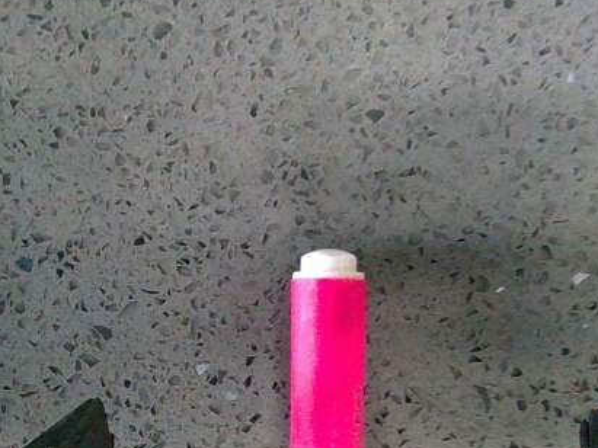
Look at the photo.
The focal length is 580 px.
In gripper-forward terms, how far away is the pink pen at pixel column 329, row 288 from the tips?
2.4 cm
